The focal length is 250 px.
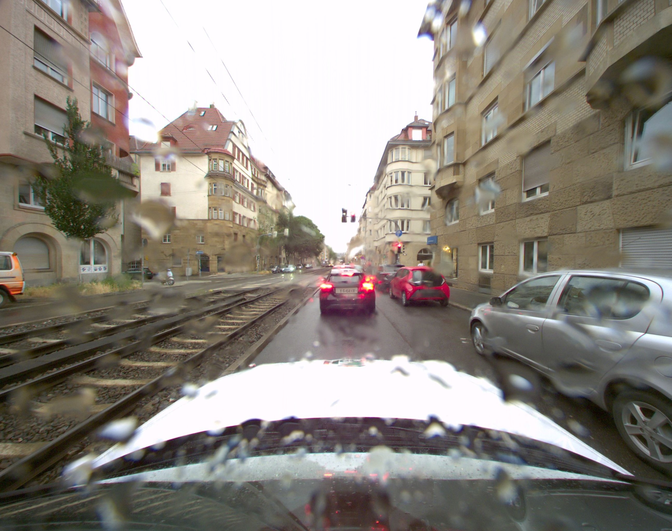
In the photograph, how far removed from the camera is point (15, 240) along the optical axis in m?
12.4

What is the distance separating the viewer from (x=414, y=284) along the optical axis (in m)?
9.01

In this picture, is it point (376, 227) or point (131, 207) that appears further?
point (376, 227)

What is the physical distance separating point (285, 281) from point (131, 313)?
45.6 ft

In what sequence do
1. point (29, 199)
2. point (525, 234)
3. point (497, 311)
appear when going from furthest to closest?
point (29, 199) > point (525, 234) > point (497, 311)

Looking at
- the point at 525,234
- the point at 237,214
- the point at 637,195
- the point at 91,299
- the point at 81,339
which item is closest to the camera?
the point at 81,339

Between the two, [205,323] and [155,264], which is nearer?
[205,323]

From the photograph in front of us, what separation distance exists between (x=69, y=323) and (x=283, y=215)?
51677 millimetres

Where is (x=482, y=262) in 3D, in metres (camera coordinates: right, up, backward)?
(7.03, 0.09, -12.48)

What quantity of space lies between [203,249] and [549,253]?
36.8m

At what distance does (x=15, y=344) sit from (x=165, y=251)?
34.5 metres

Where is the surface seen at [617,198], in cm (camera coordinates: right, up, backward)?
(683, 159, -620)

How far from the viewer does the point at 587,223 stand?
694 cm

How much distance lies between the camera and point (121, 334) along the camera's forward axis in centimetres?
534

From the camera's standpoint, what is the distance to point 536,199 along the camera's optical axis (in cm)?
879

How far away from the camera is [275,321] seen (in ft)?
22.8

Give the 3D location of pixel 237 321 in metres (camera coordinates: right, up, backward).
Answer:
(-3.05, -1.68, -7.44)

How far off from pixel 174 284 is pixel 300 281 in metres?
9.43

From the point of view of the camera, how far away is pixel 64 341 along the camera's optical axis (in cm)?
482

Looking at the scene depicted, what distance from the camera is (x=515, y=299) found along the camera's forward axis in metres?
3.64

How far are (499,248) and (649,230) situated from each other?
16.8 ft

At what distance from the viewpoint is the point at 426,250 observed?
128ft
